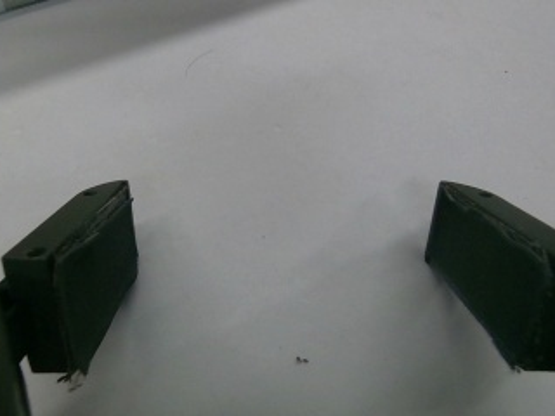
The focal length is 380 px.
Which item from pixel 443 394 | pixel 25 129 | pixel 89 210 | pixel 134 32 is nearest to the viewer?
pixel 89 210

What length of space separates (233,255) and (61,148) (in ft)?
0.22

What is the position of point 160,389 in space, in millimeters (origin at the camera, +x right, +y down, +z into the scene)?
(-28, 44, 90)

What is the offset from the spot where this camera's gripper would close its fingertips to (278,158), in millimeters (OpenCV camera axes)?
(-4, -18, 8)

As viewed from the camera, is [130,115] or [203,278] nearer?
[203,278]

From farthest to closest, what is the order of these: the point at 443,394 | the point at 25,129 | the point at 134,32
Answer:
the point at 134,32
the point at 25,129
the point at 443,394

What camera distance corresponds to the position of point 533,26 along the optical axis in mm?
152

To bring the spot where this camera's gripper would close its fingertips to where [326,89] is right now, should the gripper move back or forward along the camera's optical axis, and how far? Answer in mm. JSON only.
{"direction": "forward", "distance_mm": 21}

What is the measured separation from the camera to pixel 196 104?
0.13 m

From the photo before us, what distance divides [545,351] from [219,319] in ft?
0.23

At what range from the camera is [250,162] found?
0.389 feet

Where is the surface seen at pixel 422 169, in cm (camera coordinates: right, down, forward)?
(4.5, -1.2, 12.1)

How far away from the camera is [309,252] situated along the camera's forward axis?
0.11 meters

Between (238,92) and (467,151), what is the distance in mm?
78

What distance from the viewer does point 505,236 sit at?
6.8cm

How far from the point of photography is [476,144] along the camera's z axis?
0.13 metres

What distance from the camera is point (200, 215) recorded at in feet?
0.36

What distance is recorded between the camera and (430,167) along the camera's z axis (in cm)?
12.2

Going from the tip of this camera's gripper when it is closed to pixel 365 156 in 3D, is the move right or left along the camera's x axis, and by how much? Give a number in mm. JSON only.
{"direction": "right", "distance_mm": 24}

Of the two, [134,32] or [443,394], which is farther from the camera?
[134,32]

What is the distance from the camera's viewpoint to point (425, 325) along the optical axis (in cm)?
10.0

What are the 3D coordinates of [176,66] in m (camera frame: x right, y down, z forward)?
(-0.037, -0.051, 0.134)

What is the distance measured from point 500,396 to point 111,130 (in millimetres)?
132

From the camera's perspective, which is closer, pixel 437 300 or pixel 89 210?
pixel 89 210

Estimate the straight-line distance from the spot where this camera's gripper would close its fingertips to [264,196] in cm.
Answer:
1.0

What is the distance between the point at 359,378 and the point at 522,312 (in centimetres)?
4.3

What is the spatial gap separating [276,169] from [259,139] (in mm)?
12
